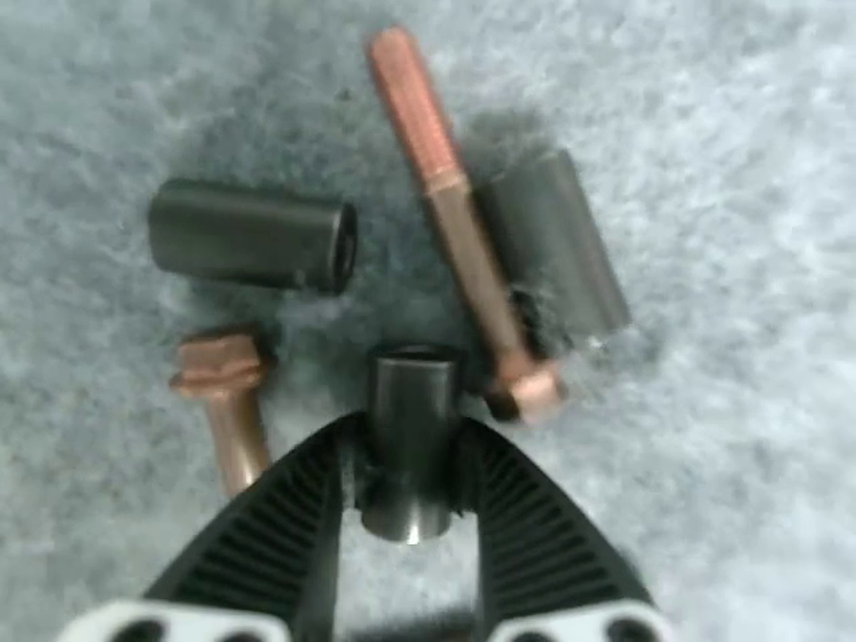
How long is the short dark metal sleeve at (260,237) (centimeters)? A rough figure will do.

4

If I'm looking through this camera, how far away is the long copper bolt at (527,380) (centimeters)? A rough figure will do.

11

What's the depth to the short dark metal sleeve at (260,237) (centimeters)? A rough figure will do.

10

